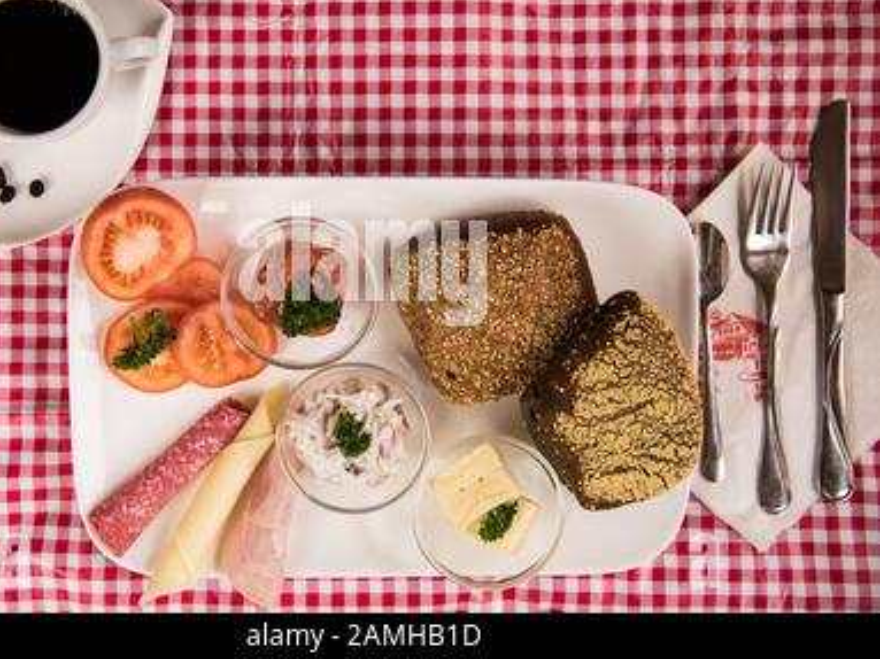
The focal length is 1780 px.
- So how far away from us is the white rectangular serving platter at 387,533 in this picture?
1: 140.9 centimetres 2: 200.1 centimetres 3: 99.2 centimetres
- 3
- distance camera the silver knife at 830,290
1: 11.5 centimetres 2: 48.8 centimetres 3: 23.7 centimetres 4: 100.4 centimetres
- 4
- how far away is the seeded bread roll at 616,407 from the camera in this shot
1: 93.3 centimetres 2: 42.9 centimetres
- 1
- What's the camera depth reading for the cheese slice at 214,501?
1: 195.1 centimetres 2: 98.9 centimetres
- 2
- If I'm looking through this camera, how far away is the silver fork at 768,276?
1: 52.7 centimetres 2: 100.4 centimetres 3: 363.6 centimetres 4: 191.0 centimetres
- 2
